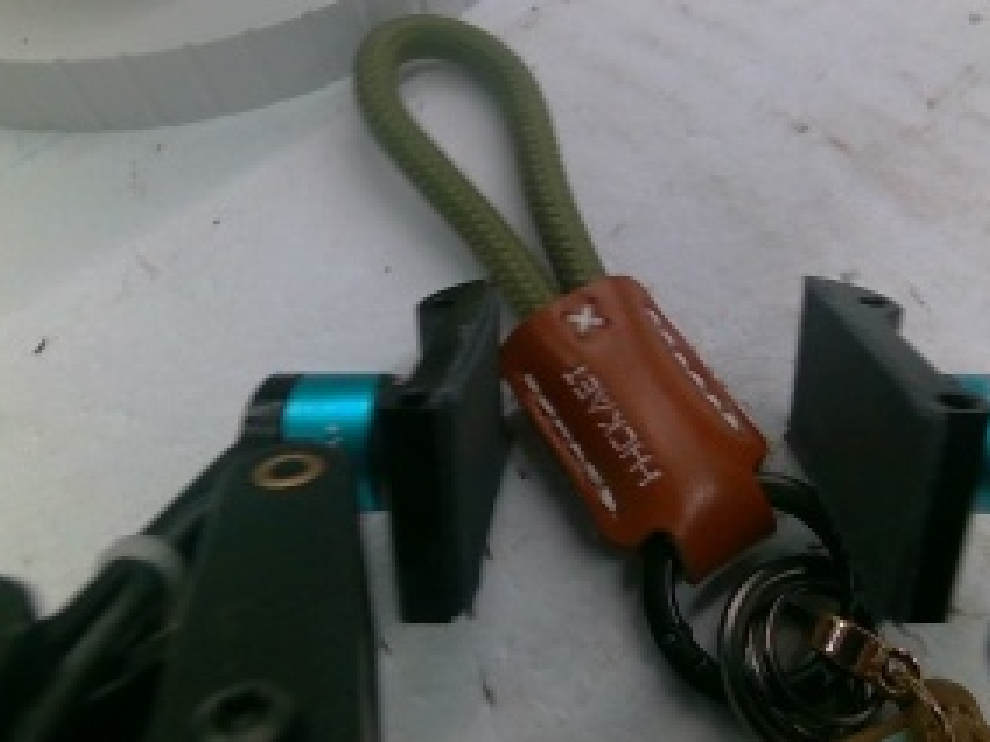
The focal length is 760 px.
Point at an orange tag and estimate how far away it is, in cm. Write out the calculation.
Position in the image: (659, 446)
Edge pixels: (559, 302), (730, 558)
Size in the image = √((730 − 559)² + (558 − 302)²) = 308 px
Actual size ≈ 4.0 cm
Distance = focal length × actual size ÷ size in the image = 760 × 4.0 ÷ 308 = 9.9 cm
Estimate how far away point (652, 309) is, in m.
0.105
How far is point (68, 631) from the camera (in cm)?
5.7
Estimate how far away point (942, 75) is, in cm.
14.3
